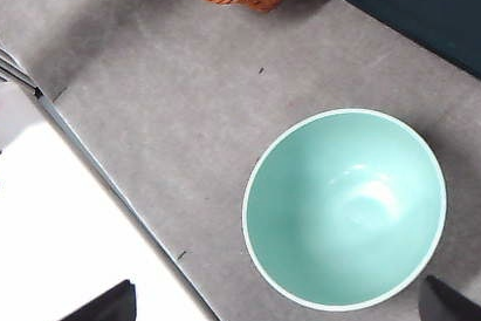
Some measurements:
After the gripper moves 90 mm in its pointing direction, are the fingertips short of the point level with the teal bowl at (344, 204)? yep
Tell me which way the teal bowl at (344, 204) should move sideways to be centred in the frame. left
